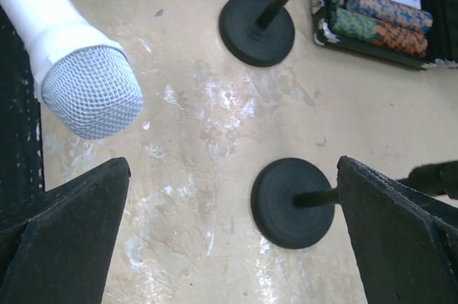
> Robot, how far are your fingertips from the small round-base stand near (x=293, y=195), in cm? Answer in a sentence.
From the fingertips, the distance to the small round-base stand near (x=293, y=195) comes to 29.8 centimetres.
> Along the approach direction, how far is the white microphone near (x=88, y=88) past the fingertips, in cm? Answer in a sentence.
The axial distance from the jaws to the white microphone near (x=88, y=88) is 4.2 centimetres.
> Checking alignment with the white microphone near (x=88, y=88): does the arm go left or right? Answer in a sentence.
To reach the white microphone near (x=88, y=88), the hand has to go left.
